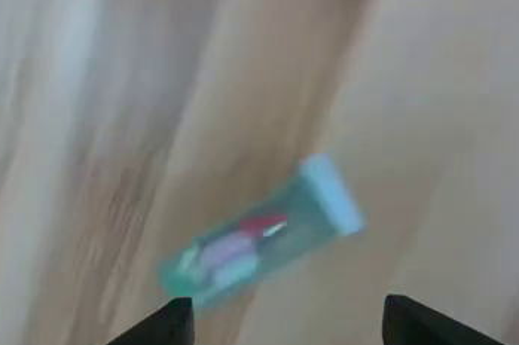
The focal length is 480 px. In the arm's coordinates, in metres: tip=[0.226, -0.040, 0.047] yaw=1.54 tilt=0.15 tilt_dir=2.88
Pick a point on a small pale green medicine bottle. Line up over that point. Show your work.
Small pale green medicine bottle: at (255, 246)
Spot straight below the gripper: (267, 255)
Offset right in the picture ~ -0.004 m
Offset up in the picture ~ 0.003 m
Picture right, in the arm's axes = (cos(yaw), sin(yaw)) = (cos(1.54), sin(1.54)) = (0.031, 1.000)
Picture up, in the arm's axes = (-sin(yaw), cos(yaw)) = (-1.000, 0.031)
Move = offset right * picture right + offset up * picture up = -0.004 * (0.031, 1.000) + 0.003 * (-1.000, 0.031) = (-0.003, -0.004) m
Goal = tip + move = (0.226, -0.040) + (-0.003, -0.004) = (0.223, -0.044) m
Distance to move = sqrt((-0.003)**2 + (-0.004)**2) = 0.005 m
Already lined up (within 0.02 m)? 0.005 < 0.02, so yes
